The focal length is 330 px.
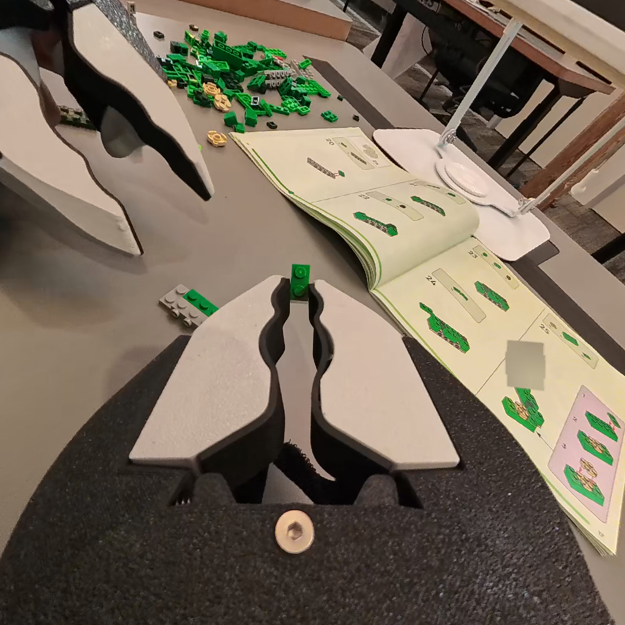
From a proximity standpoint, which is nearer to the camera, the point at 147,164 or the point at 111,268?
the point at 111,268

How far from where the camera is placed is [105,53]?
0.140m

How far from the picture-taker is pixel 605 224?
2932mm

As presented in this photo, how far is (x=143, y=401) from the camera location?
7.3 cm

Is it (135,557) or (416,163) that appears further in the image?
(416,163)

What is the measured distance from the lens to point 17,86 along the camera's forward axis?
0.115m

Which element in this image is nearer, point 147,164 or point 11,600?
point 11,600

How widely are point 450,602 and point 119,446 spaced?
61mm

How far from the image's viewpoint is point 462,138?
2320 mm

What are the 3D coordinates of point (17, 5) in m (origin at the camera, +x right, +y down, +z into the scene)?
(-0.119, -0.124, 0.123)

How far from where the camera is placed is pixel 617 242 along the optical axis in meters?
1.199

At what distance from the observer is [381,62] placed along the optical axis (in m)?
2.064

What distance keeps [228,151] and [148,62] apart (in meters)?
0.119

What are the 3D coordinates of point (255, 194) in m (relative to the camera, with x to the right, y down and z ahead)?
(-0.046, -0.093, 0.253)

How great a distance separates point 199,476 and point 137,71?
181 millimetres

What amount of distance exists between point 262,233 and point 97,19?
13.3 centimetres

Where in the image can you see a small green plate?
(300, 280)

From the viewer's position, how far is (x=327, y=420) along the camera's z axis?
7.1 centimetres
